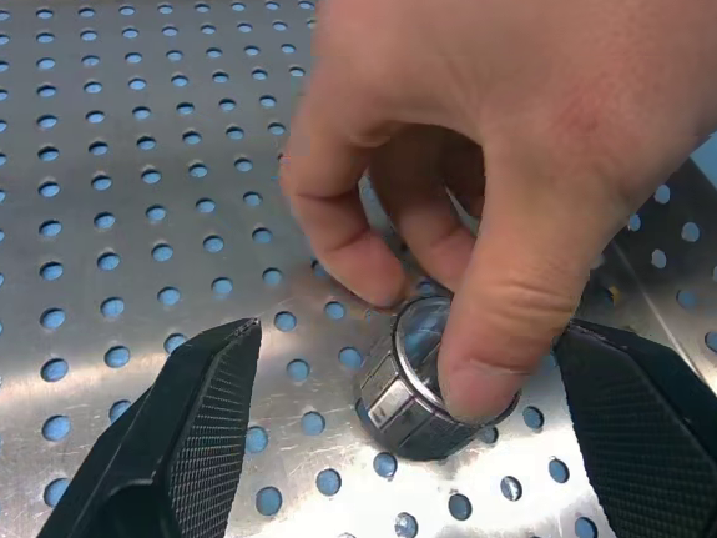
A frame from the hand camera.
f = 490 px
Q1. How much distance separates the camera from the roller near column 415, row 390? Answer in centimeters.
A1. 12.1 centimeters

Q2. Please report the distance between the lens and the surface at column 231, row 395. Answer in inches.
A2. 3.3 inches

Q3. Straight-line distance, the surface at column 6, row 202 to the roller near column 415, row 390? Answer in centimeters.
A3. 14.8 centimeters

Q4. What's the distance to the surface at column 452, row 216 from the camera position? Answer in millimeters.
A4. 158 millimeters

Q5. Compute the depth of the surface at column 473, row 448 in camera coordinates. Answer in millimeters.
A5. 147 millimeters

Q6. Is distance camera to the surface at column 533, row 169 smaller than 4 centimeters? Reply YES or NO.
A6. NO

